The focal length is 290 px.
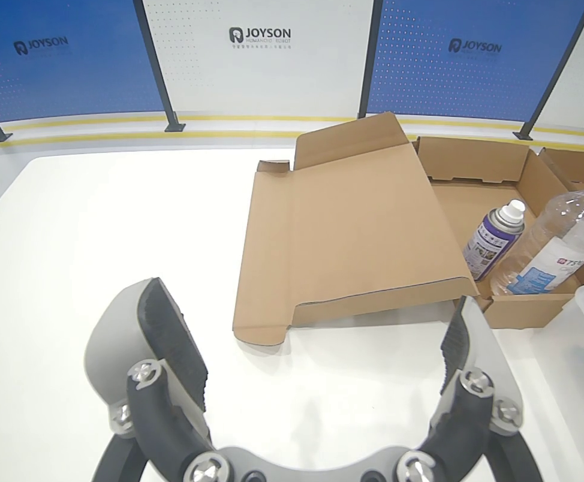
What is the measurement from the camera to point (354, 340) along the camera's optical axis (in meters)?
0.312

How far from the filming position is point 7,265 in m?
0.400

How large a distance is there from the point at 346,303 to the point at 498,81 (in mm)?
2646

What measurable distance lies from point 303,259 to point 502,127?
9.271ft

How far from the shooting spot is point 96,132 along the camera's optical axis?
234.3cm

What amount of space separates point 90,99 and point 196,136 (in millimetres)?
816

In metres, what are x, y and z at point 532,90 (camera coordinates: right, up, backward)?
(1.822, 1.160, -2.116)

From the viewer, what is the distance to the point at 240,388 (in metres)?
0.278

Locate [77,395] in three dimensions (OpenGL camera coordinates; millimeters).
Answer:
(-220, -155, -277)

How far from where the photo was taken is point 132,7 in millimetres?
1876

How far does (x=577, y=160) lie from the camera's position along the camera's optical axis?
49.6cm

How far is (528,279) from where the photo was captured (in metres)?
0.310

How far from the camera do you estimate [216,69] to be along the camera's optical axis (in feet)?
6.991

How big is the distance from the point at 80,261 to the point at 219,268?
7.66 inches

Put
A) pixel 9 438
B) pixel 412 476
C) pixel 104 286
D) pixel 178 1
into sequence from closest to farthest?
pixel 412 476, pixel 9 438, pixel 104 286, pixel 178 1

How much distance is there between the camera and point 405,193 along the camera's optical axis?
40.3 cm

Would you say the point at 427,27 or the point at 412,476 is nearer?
the point at 412,476

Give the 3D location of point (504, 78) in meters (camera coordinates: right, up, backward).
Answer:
(1.548, 1.204, -2.077)

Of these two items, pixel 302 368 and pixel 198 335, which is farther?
pixel 198 335

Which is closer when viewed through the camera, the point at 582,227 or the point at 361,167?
the point at 582,227

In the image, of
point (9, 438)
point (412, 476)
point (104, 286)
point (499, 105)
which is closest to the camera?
point (412, 476)

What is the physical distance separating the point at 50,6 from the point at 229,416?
2.665 m

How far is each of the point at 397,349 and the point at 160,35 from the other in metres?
2.407
